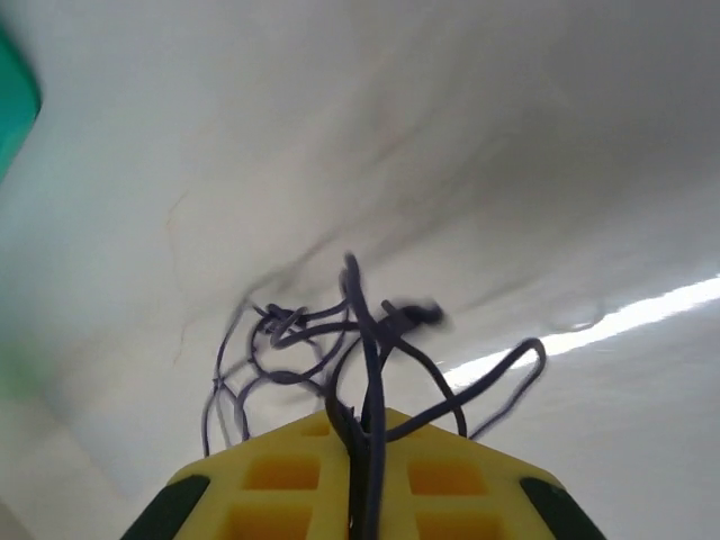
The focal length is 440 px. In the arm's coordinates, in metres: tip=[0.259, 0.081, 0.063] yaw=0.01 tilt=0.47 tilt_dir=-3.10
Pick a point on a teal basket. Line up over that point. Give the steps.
Teal basket: at (18, 89)
Going straight down, the gripper lands at: (441, 310)
Gap right in the picture ≈ -0.170 m
Gap up in the picture ≈ 0.057 m
Picture right, in the arm's axes = (cos(yaw), sin(yaw)) = (cos(0.01), sin(0.01)) = (1.000, 0.010)
Picture up, in the arm's axes = (-sin(yaw), cos(yaw)) = (-0.010, 1.000)
Move = gap right × picture right + gap up × picture up = -0.170 × (1.000, 0.010) + 0.057 × (-0.010, 1.000) = (-0.171, 0.055) m
Goal = tip + move = (0.259, 0.081) + (-0.171, 0.055) = (0.088, 0.136) m
Distance to move = √((-0.171)² + 0.055²) = 0.180 m
Lined up already (within 0.02 m)? 0.180 ≥ 0.02, so no
